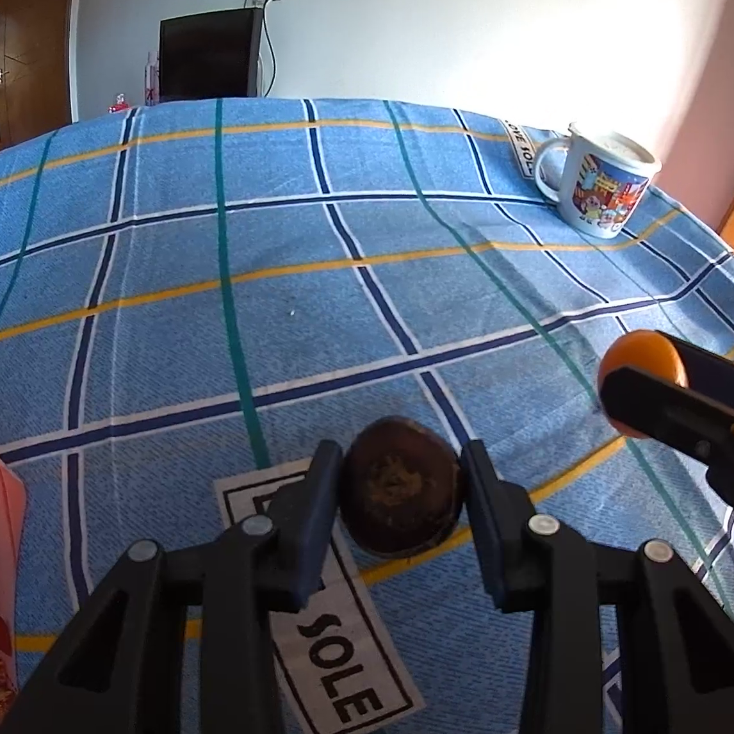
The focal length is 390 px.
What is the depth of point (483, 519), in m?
0.09
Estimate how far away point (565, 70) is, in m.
0.79
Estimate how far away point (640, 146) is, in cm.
31.0
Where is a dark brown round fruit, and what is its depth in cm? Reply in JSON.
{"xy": [401, 505], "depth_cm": 9.9}
